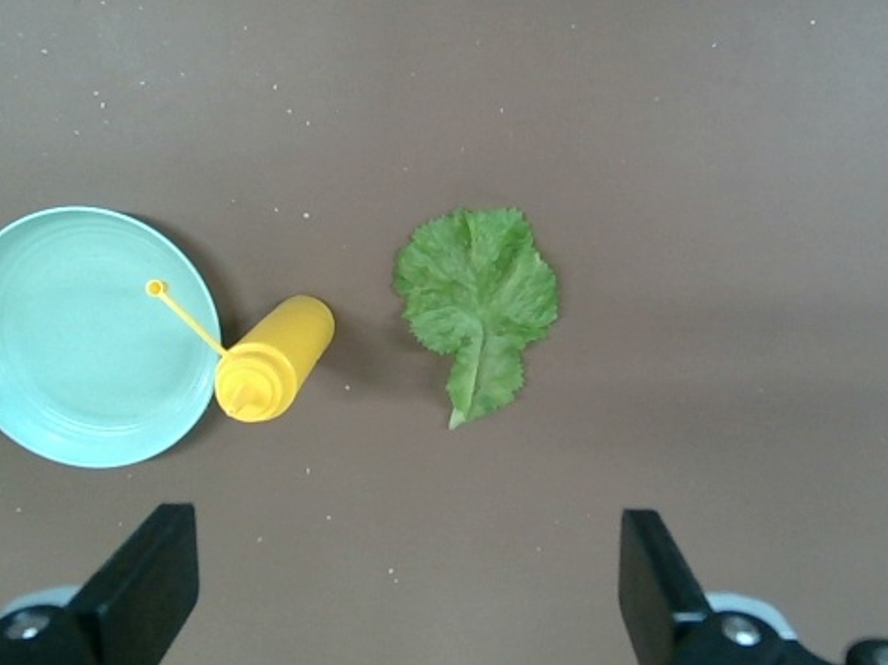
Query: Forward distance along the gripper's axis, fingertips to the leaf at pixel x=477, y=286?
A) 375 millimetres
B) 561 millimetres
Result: A
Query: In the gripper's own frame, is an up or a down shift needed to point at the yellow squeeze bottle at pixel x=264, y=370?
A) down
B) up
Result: A
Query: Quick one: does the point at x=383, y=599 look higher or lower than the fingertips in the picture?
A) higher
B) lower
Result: B
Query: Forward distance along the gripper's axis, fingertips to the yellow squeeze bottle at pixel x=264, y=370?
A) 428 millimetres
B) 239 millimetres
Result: B
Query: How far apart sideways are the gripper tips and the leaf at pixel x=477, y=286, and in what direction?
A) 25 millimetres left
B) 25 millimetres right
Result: B
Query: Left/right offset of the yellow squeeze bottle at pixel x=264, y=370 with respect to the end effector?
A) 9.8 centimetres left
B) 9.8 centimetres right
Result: A
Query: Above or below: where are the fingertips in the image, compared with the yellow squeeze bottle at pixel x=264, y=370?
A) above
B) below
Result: B
